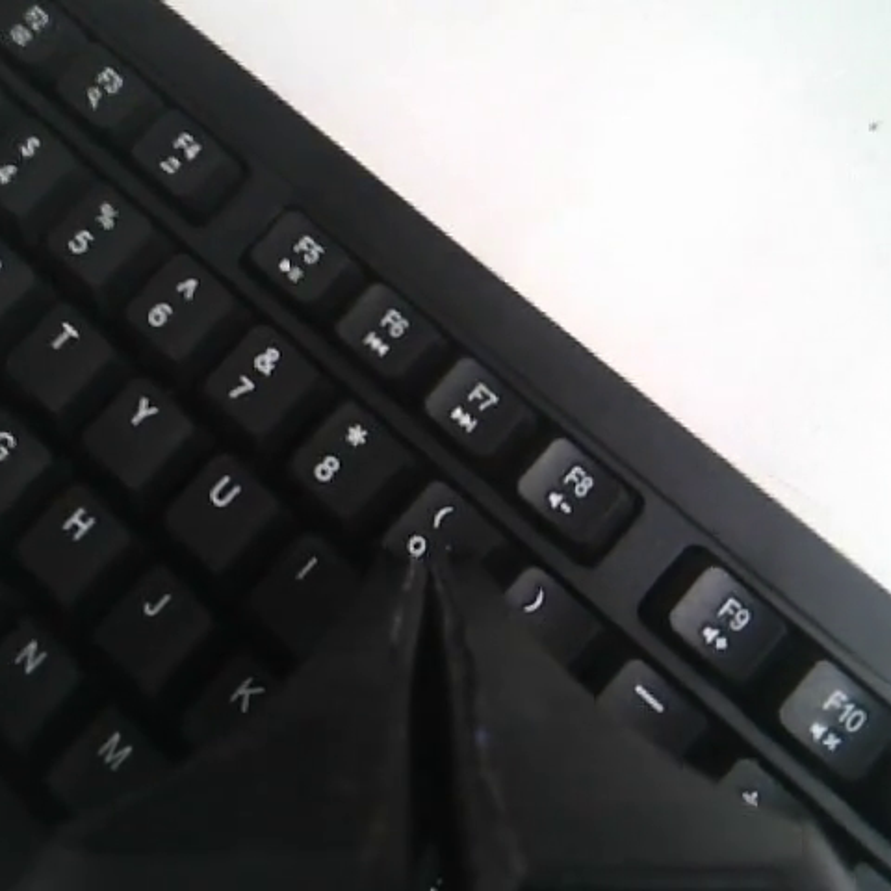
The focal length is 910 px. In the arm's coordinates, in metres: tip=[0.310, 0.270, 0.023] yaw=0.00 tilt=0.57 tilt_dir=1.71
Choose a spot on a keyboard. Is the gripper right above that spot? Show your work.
Keyboard: pixel (158, 370)
Spot straight below the gripper: (432, 657)
Offset right in the picture ≈ -0.045 m
Offset up in the picture ≈ 0.044 m
Picture right, in the arm's axes = (cos(yaw), sin(yaw)) = (cos(0.00), sin(0.00)) = (1.000, 0.000)
Picture up, in the arm's axes = (-sin(yaw), cos(yaw)) = (0.000, 1.000)
Move = offset right × picture right + offset up × picture up = -0.045 × (1.000, 0.000) + 0.044 × (0.000, 1.000) = (-0.045, 0.044) m
New position = tip + move = (0.310, 0.270) + (-0.045, 0.044) = (0.265, 0.314) m
Distance to move = √((-0.045)² + 0.044²) = 0.063 m
Lined up (within 0.02 m)? 0.063 ≥ 0.02, so no
